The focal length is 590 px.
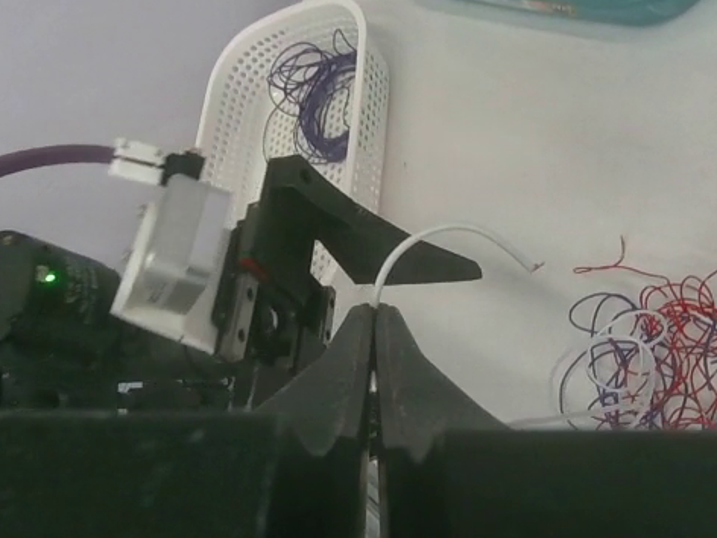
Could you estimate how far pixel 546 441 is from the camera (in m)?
0.03

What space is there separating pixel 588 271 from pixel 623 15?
0.22 m

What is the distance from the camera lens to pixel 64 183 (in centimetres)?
74.6

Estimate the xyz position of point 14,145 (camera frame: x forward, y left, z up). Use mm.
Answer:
(690, 398, 144)

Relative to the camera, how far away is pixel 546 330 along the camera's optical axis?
1.628 feet

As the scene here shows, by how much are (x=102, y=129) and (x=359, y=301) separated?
410mm

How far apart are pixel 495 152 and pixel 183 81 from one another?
1.498 ft

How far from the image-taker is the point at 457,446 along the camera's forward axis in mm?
33

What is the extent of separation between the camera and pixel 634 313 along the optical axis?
1.503 feet

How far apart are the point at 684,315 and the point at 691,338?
18 millimetres

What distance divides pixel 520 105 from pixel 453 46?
11.7 centimetres

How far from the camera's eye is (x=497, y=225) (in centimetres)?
54.6

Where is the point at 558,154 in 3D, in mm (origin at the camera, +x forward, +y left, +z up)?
(526, -181, 104)

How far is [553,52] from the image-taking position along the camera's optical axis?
55.3cm

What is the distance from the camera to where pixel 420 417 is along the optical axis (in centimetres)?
7.8

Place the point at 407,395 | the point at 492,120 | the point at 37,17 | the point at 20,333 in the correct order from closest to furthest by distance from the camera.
the point at 407,395 → the point at 20,333 → the point at 492,120 → the point at 37,17

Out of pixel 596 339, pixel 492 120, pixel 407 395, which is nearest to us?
pixel 407 395

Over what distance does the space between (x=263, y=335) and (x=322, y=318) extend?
5.0 centimetres

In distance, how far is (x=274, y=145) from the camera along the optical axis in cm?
74.8

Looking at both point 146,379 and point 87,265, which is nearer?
point 87,265

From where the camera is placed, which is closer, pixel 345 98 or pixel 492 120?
pixel 492 120

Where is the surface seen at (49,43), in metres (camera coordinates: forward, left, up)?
(0.670, 0.350, 0.256)

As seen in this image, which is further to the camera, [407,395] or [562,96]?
[562,96]
